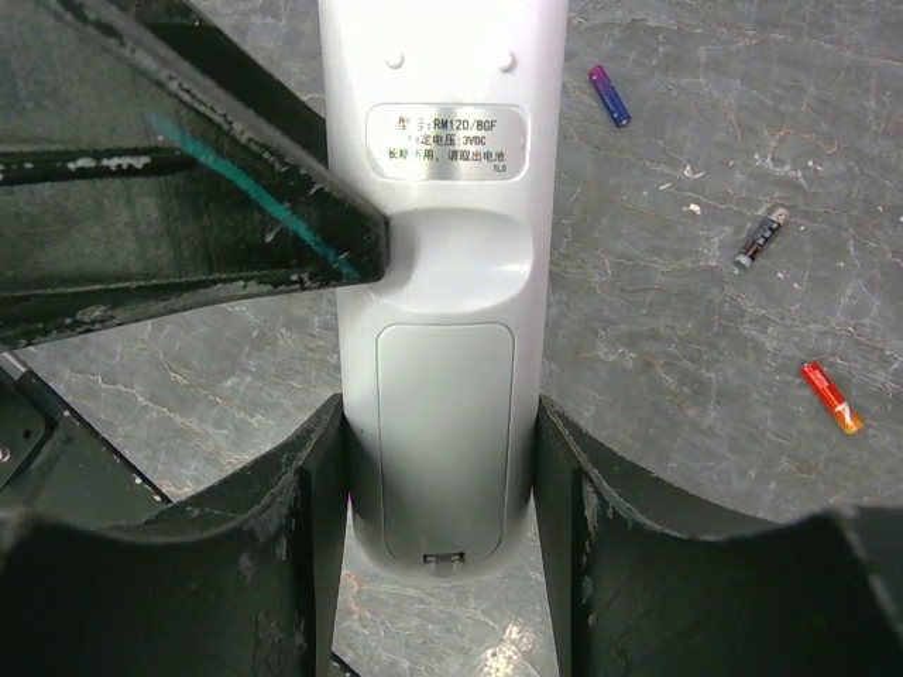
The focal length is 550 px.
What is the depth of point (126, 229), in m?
0.08
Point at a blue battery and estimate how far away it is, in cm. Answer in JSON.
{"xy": [603, 85], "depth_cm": 35.8}
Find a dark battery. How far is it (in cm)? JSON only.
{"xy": [769, 226], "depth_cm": 32.5}
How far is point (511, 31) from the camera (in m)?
0.09
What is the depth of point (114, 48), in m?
0.07
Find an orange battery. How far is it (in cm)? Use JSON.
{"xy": [835, 402], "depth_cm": 30.3}
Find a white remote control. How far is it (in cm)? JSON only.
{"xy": [443, 90], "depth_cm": 9.1}
